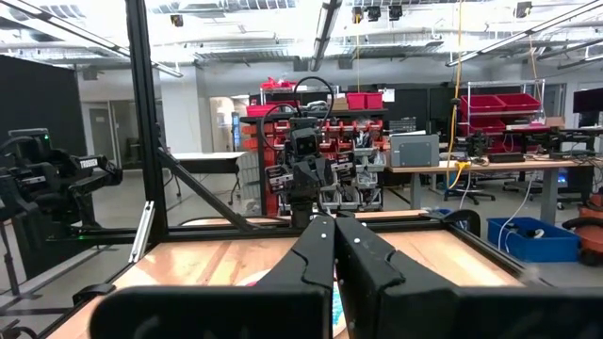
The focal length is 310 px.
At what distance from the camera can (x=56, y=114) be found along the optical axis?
2.534 metres

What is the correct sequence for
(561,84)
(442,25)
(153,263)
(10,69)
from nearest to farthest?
(153,263) < (10,69) < (442,25) < (561,84)

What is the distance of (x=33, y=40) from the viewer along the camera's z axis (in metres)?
4.215

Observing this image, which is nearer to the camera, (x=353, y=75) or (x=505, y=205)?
(x=505, y=205)

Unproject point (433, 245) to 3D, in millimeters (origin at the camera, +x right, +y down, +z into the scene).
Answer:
(294, 167, 682)

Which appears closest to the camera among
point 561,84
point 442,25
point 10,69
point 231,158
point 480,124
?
point 10,69

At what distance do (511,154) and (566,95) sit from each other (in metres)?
3.360

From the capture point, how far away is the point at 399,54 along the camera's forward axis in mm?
4693

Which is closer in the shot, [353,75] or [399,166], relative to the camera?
[399,166]

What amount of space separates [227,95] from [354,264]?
17.093 feet

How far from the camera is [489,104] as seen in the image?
368.2cm

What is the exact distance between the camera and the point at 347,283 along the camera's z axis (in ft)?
0.267

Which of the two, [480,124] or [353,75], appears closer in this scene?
[480,124]

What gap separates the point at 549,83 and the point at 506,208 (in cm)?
288.7

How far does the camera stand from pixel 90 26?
411.9 centimetres

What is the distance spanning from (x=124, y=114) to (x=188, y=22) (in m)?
1.712

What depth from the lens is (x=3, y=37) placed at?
164.08 inches

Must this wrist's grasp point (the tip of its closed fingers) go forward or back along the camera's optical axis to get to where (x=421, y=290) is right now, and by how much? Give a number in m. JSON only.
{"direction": "back", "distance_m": 0.056}

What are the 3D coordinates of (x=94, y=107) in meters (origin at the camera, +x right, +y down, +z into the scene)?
(-3.196, -0.968, 4.615)

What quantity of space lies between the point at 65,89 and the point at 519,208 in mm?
4556

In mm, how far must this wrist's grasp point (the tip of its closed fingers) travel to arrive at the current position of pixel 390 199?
3596

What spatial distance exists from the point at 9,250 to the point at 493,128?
15.650ft

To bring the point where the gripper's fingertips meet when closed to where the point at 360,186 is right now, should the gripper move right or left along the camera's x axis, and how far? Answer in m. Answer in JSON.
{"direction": "right", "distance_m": 0.427}

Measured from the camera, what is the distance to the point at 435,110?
12.872 ft

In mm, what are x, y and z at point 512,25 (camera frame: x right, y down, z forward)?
(2992, -2080, 4311)

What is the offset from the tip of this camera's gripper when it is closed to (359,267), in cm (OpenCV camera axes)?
(0.2, 0.4, -4.0)

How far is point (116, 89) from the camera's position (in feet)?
15.104
